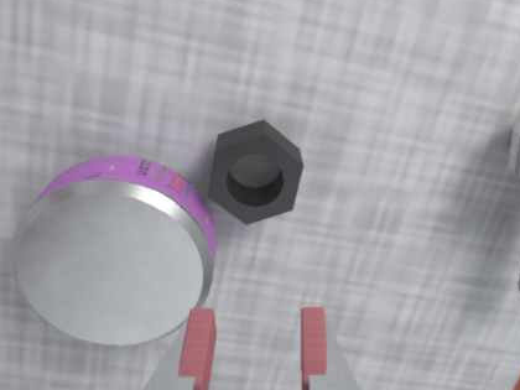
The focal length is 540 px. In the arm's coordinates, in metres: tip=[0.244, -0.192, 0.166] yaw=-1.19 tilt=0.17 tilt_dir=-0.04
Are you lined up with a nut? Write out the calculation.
Nut: pixel (255, 197)
Spot straight below the gripper: (255, 158)
Offset right in the image ≈ -0.001 m
Offset up in the image ≈ -0.015 m
Image right, in the arm's axes = (cos(yaw), sin(yaw)) = (cos(-1.19), sin(-1.19)) = (0.372, -0.928)
Image up, in the arm's axes = (-sin(yaw), cos(yaw)) = (0.928, 0.372)
Move = offset right · image right + offset up · image up = -0.001 · (0.372, -0.928) + (-0.015) · (0.928, 0.372) = (-0.014, -0.005) m
Goal = tip + move = (0.244, -0.192) + (-0.014, -0.005) = (0.230, -0.197) m
Distance to move = √((-0.014)² + (-0.005)²) = 0.015 m
Lined up (within 0.02 m)? 0.015 < 0.02, so yes
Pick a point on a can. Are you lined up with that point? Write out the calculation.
Can: pixel (115, 251)
Spot straight below the gripper: (255, 158)
Offset right in the image ≈ -0.059 m
Offset up in the image ≈ -0.027 m
Image right, in the arm's axes = (cos(yaw), sin(yaw)) = (cos(-1.19), sin(-1.19)) = (0.372, -0.928)
Image up, in the arm's axes = (-sin(yaw), cos(yaw)) = (0.928, 0.372)
Move = offset right · image right + offset up · image up = -0.059 · (0.372, -0.928) + (-0.027) · (0.928, 0.372) = (-0.047, 0.045) m
Goal = tip + move = (0.244, -0.192) + (-0.047, 0.045) = (0.197, -0.147) m
Distance to move = √((-0.047)² + 0.045²) = 0.065 m
Lined up (within 0.02 m)? 0.065 ≥ 0.02, so no
